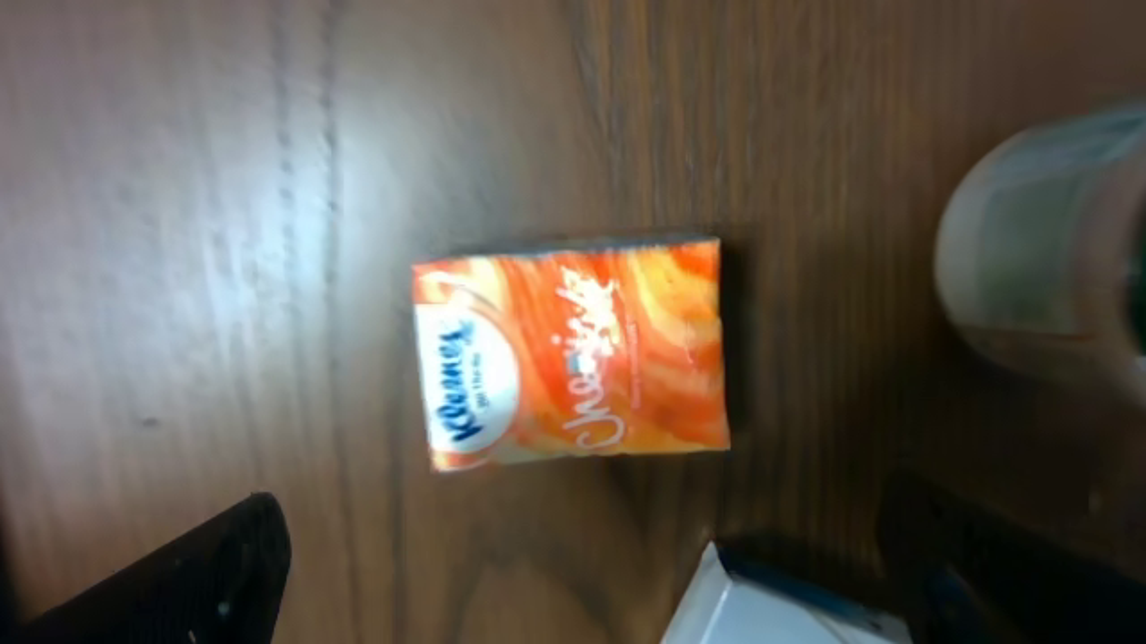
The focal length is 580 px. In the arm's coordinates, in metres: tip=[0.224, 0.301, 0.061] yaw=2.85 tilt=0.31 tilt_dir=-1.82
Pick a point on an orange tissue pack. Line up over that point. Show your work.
Orange tissue pack: at (573, 351)
Where the gripper would land: (570, 445)
Offset right in the picture ≈ 0.000 m
Offset up in the picture ≈ 0.023 m
Picture right, in the arm's axes = (cos(yaw), sin(yaw)) = (cos(2.85), sin(2.85)) = (-0.958, 0.287)
Picture up, in the arm's axes = (-sin(yaw), cos(yaw)) = (-0.287, -0.958)
Move = offset right * picture right + offset up * picture up = 0.000 * (-0.958, 0.287) + 0.023 * (-0.287, -0.958) = (-0.007, -0.022) m
New position = tip + move = (0.224, 0.301) + (-0.007, -0.022) = (0.217, 0.279) m
Length of the move = sqrt((-0.007)^2 + (-0.022)^2) = 0.023 m
Lined up before the move (within 0.02 m)? 0.023 >= 0.02, so no
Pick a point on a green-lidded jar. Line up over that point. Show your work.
Green-lidded jar: at (1057, 251)
Where the gripper would land: (570, 445)
Offset right in the picture ≈ 0.093 m
Offset up in the picture ≈ 0.047 m
Picture right, in the arm's axes = (cos(yaw), sin(yaw)) = (cos(2.85), sin(2.85)) = (-0.958, 0.287)
Picture up, in the arm's axes = (-sin(yaw), cos(yaw)) = (-0.287, -0.958)
Move = offset right * picture right + offset up * picture up = 0.093 * (-0.958, 0.287) + 0.047 * (-0.287, -0.958) = (-0.103, -0.018) m
New position = tip + move = (0.224, 0.301) + (-0.103, -0.018) = (0.121, 0.283) m
Length of the move = sqrt((-0.103)^2 + (-0.018)^2) = 0.105 m
Lined up before the move (within 0.02 m)? 0.105 >= 0.02, so no
